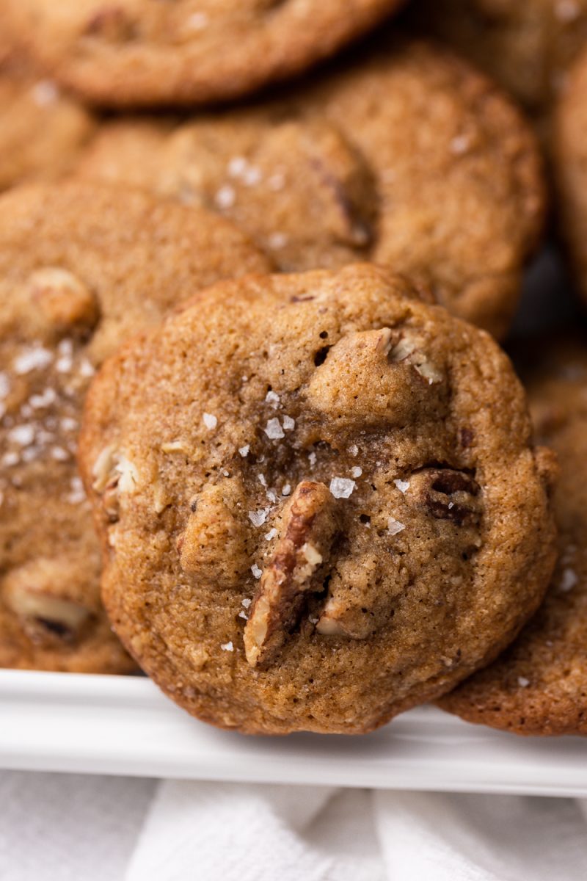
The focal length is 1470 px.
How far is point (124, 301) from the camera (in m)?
0.23
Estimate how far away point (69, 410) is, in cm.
22.9
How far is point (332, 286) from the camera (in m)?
0.21
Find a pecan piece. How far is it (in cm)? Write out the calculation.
Pixel: (290, 570)
Endpoints: (255, 665), (323, 485)
Size in pixels = sqrt((323 - 255)^2 + (665 - 485)^2) = 192 px
Physical size: about 2.6 cm
Depth = focal length * physical size / size in pixels = 1470 * 2.6 / 192 = 19.9 cm
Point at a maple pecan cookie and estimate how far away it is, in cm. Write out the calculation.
Pixel: (316, 501)
Endpoints: (91, 391), (534, 606)
Size in pixels = sqrt((534 - 91)^2 + (606 - 391)^2) = 492 px
Physical size: about 6.8 cm
Depth = focal length * physical size / size in pixels = 1470 * 6.8 / 492 = 20.3 cm
